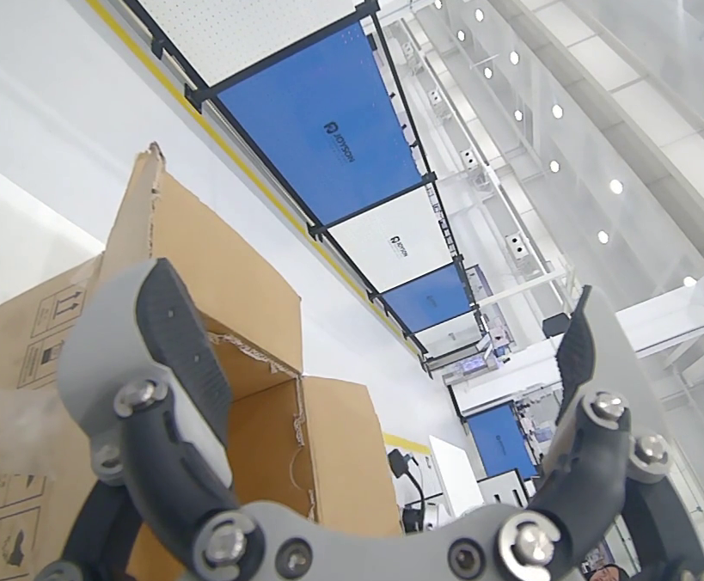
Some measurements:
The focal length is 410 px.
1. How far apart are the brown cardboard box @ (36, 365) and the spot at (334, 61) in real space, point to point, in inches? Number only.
96.8
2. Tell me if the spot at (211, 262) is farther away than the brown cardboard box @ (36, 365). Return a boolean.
true
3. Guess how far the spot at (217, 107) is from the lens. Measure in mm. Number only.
2425
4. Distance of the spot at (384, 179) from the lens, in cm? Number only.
318.9
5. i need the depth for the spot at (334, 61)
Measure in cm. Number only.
231.5
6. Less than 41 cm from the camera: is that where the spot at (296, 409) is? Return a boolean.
false
